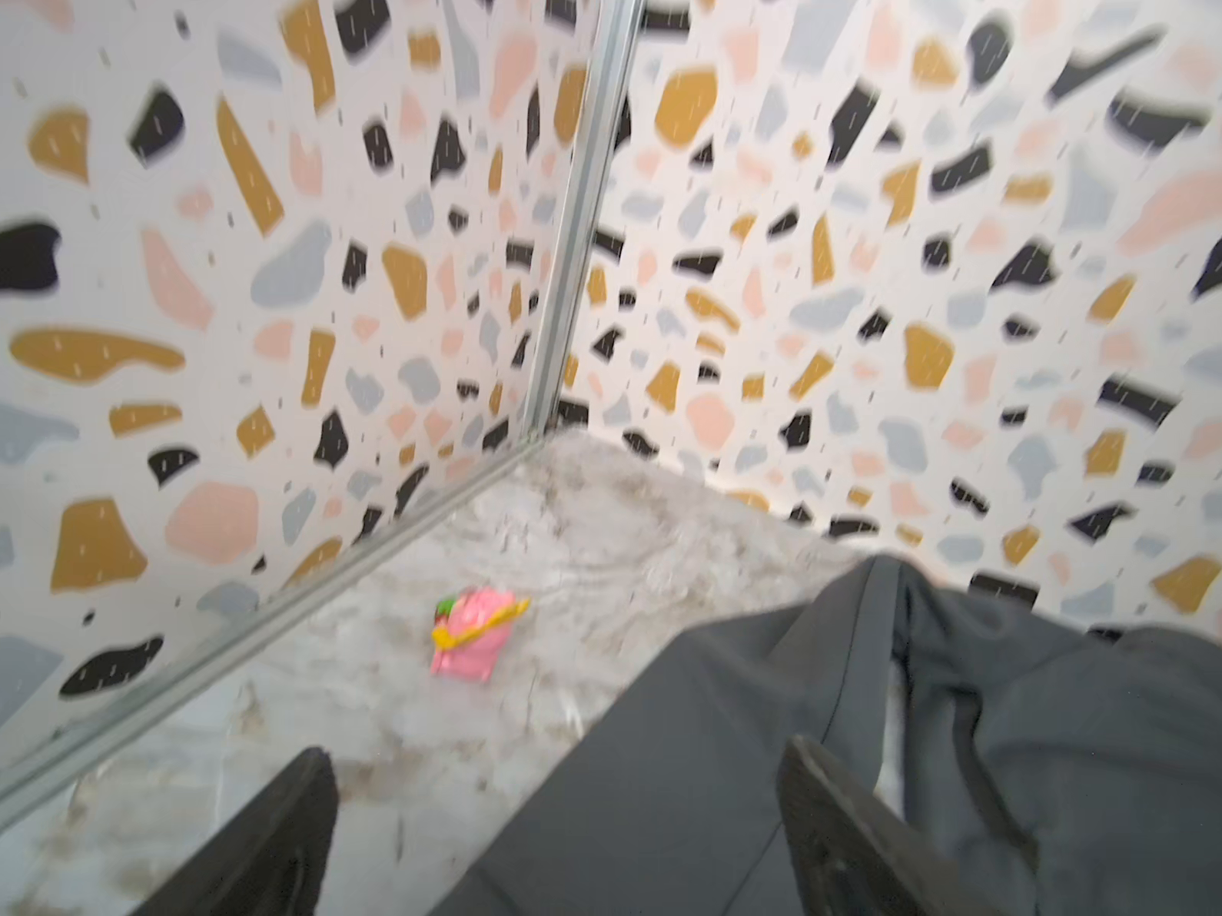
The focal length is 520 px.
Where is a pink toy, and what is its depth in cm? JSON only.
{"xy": [469, 635], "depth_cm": 26.8}
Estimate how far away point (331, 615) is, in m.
0.317
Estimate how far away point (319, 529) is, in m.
0.401
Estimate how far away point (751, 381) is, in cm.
56.4
